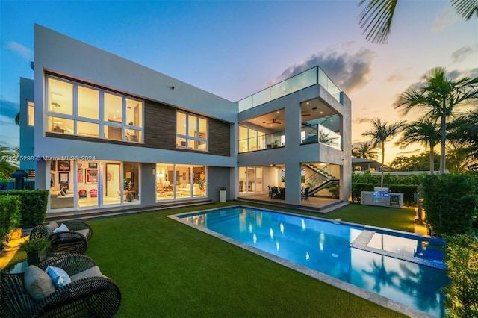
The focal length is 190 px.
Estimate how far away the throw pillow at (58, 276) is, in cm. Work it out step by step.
Edges: (48, 266), (61, 287)
Physical span ≈ 32.1 cm
Span in pixels = sqrt((61 - 48)^2 + (287 - 266)^2) = 25 px
Distance from the camera = focal length * physical span / span in pixels = 190 * 32.1 / 25 = 244.0 cm
